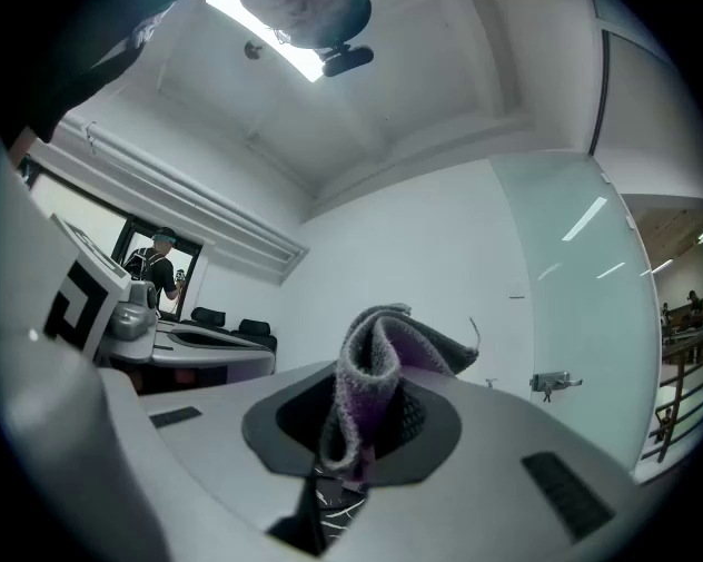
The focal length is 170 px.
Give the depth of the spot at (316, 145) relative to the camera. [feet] 5.5
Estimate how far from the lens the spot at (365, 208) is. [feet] 4.1
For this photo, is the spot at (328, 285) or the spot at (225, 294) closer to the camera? spot at (328, 285)
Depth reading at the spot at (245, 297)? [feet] 5.3
